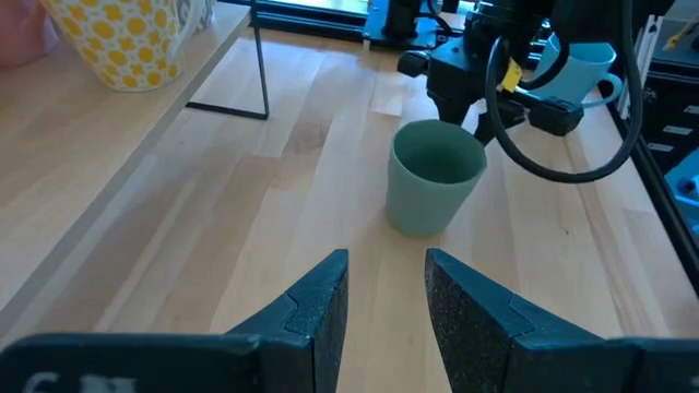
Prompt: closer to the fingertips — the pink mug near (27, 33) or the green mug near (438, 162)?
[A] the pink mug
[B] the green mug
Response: [B]

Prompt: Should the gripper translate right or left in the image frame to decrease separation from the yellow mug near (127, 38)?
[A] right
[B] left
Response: [B]

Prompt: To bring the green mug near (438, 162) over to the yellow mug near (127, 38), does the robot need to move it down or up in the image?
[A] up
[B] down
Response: [A]

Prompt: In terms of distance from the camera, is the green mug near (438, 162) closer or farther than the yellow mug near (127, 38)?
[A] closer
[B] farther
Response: [B]

